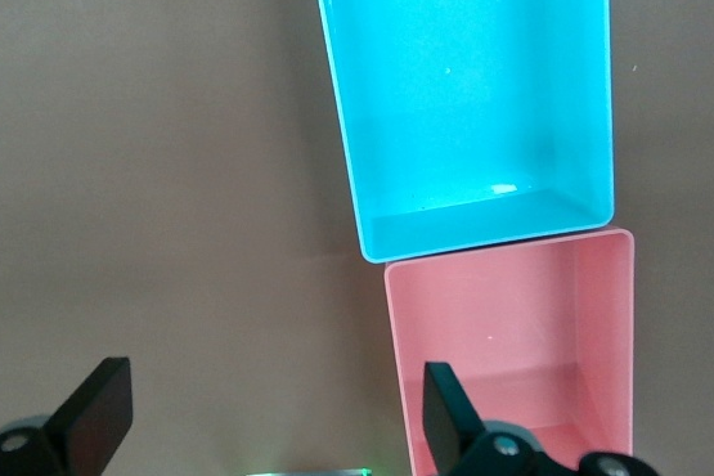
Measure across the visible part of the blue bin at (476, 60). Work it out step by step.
Physical size: about 25.7 cm
Edge pixels: (334, 83), (608, 39)
Size in pixels = sqrt((608 - 334)^2 + (83 - 39)^2) = 278 px
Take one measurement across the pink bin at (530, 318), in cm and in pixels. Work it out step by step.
Physical size: about 26.4 cm
Edge pixels: (397, 373), (632, 341)
Size in pixels = sqrt((632 - 397)^2 + (373 - 341)^2) = 237 px
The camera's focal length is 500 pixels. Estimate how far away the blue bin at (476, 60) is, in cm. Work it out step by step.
Distance = focal length * physical size / size in pixels = 500 * 25.7 / 278 = 46.2 cm
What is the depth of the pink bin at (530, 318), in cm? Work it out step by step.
Distance = focal length * physical size / size in pixels = 500 * 26.4 / 237 = 55.7 cm
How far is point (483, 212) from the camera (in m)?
0.539
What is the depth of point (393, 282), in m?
0.596
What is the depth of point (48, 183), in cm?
57.6
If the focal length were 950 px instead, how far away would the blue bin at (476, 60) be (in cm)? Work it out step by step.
Distance = focal length * physical size / size in pixels = 950 * 25.7 / 278 = 87.8 cm
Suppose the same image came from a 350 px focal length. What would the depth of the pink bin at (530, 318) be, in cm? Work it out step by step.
Distance = focal length * physical size / size in pixels = 350 * 26.4 / 237 = 39.0 cm
